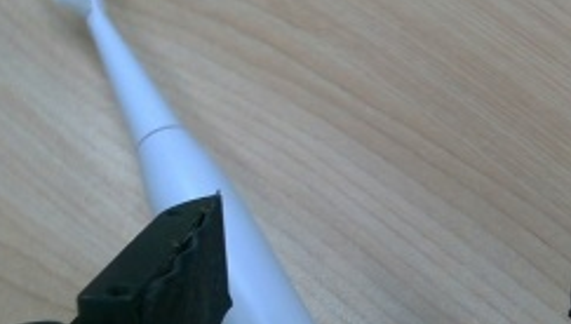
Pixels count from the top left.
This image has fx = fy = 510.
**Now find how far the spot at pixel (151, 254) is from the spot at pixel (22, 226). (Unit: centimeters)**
9.9

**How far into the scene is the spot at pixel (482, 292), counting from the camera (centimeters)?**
14.6

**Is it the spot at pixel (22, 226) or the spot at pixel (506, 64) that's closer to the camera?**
spot at pixel (22, 226)

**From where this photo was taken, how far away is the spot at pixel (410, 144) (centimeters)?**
17.2

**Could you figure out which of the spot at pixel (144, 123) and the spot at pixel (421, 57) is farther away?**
spot at pixel (421, 57)

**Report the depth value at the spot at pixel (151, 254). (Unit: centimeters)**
7.7

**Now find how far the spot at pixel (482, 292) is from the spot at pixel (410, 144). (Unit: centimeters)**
5.5

